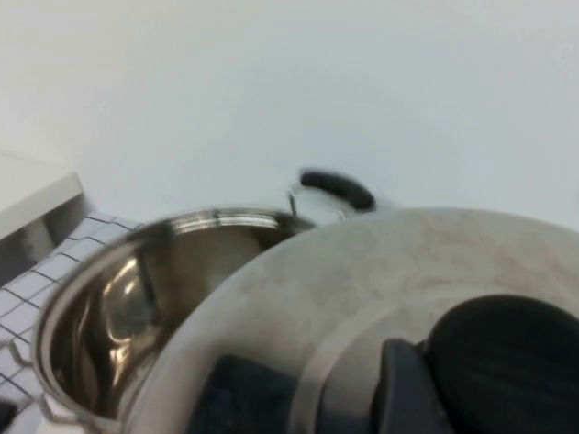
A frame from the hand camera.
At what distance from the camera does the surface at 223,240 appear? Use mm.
505 millimeters
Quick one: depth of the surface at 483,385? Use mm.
108 millimeters
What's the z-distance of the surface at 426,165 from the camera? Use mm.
464 millimeters
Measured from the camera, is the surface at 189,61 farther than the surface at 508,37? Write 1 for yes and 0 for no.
1
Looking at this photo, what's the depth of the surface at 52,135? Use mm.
764 millimeters
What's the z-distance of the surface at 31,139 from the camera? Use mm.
799 millimeters
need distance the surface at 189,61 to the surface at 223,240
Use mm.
186 millimeters
